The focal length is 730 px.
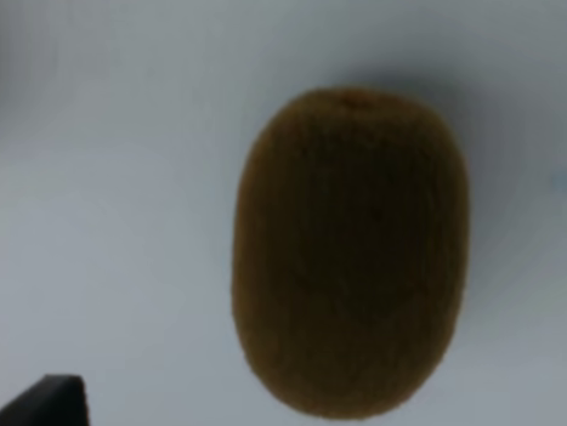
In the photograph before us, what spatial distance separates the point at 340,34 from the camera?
0.182 meters

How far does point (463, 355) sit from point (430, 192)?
0.076 meters

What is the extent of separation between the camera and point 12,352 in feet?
0.742

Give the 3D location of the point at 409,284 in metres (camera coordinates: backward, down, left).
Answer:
(-0.153, 0.015, -0.027)

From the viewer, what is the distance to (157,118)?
0.638ft

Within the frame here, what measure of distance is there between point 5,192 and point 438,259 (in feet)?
0.401

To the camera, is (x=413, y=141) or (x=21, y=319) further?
(x=21, y=319)

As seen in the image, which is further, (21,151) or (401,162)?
(21,151)

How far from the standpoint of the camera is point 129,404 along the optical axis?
0.750 feet

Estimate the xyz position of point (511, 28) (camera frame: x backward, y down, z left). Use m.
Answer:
(-0.177, -0.045, -0.056)

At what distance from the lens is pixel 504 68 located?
0.181 meters

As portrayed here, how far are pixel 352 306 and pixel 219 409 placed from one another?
0.090 metres

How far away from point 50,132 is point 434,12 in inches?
4.11

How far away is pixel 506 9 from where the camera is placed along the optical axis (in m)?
0.176

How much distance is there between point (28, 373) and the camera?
0.228m

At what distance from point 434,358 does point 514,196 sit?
0.173 ft

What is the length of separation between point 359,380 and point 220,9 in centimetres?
9.6

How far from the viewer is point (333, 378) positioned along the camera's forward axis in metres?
0.160

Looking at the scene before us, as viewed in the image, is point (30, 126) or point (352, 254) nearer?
point (352, 254)

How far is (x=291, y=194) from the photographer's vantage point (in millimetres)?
151

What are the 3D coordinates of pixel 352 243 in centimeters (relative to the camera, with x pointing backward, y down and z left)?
(-15.0, 0.6, -1.4)
